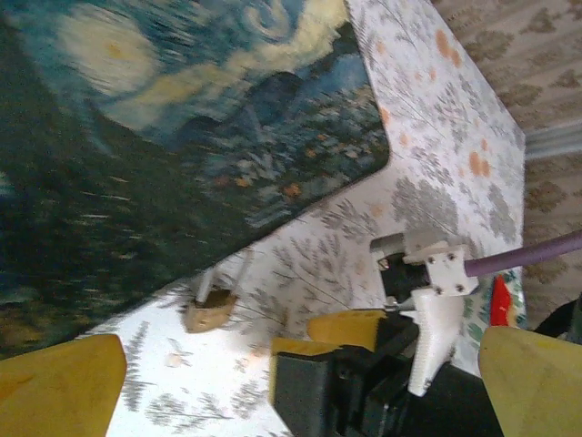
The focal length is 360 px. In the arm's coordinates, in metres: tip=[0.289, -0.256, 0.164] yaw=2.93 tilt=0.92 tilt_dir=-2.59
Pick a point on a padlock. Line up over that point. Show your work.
Padlock: at (208, 315)
Spot straight below the gripper: (191, 322)
Offset right in the image ≈ 0.043 m
Offset up in the image ≈ -0.008 m
Image right, in the arm's axes = (cos(yaw), sin(yaw)) = (cos(2.93), sin(2.93)) = (-0.978, 0.210)
Image up, in the arm's axes = (-sin(yaw), cos(yaw)) = (-0.210, -0.978)
Move = offset right × image right + offset up × image up = 0.043 × (-0.978, 0.210) + (-0.008) × (-0.210, -0.978) = (-0.040, 0.017) m
Target = tip + move = (0.289, -0.256) + (-0.040, 0.017) = (0.249, -0.239) m
Length of the move = √((-0.040)² + 0.017²) = 0.043 m
Lined up before the move (within 0.02 m)? 0.043 ≥ 0.02, so no
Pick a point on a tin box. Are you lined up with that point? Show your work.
Tin box: at (183, 137)
Spot straight below the gripper: (191, 322)
Offset right in the image ≈ -0.006 m
Offset up in the image ≈ 0.073 m
Image right, in the arm's axes = (cos(yaw), sin(yaw)) = (cos(2.93), sin(2.93)) = (-0.978, 0.210)
Image up, in the arm's axes = (-sin(yaw), cos(yaw)) = (-0.210, -0.978)
Move = offset right × image right + offset up × image up = -0.006 × (-0.978, 0.210) + 0.073 × (-0.210, -0.978) = (-0.009, -0.073) m
Target = tip + move = (0.289, -0.256) + (-0.009, -0.073) = (0.280, -0.329) m
Length of the move = √((-0.009)² + (-0.073)²) = 0.074 m
Lined up (within 0.02 m)? 0.074 ≥ 0.02, so no
